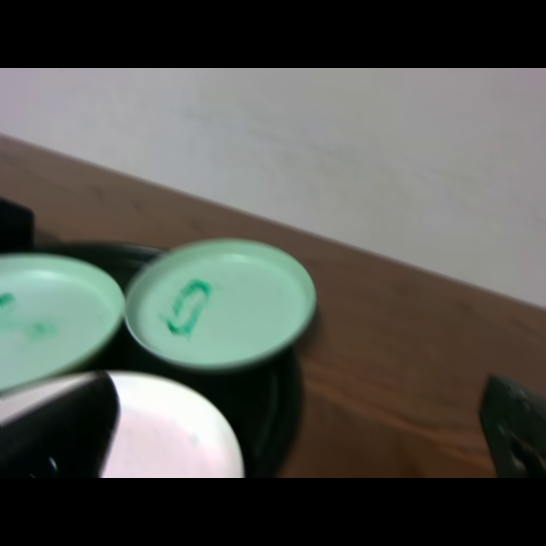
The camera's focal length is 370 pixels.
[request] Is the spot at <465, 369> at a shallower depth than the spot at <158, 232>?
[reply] yes
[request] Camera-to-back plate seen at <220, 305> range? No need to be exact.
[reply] approximately 38 cm
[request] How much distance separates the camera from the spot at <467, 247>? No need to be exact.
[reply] approximately 54 cm
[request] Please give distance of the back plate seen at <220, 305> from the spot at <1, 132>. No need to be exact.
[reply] approximately 76 cm
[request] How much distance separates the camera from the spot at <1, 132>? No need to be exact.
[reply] approximately 81 cm
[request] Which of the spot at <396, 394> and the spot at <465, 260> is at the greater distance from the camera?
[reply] the spot at <465, 260>
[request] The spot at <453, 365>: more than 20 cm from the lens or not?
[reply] yes
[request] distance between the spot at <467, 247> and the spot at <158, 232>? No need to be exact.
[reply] approximately 46 cm
